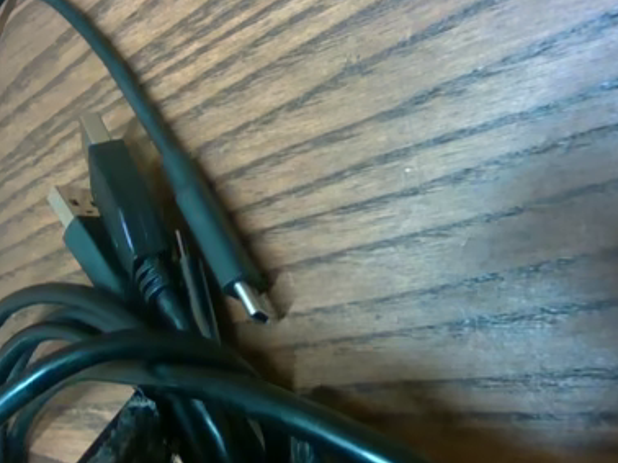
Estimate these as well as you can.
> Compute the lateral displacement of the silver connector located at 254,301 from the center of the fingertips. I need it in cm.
right by 0.3 cm
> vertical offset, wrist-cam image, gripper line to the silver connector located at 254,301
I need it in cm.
up by 1.7 cm
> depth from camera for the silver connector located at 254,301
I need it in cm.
9.9 cm
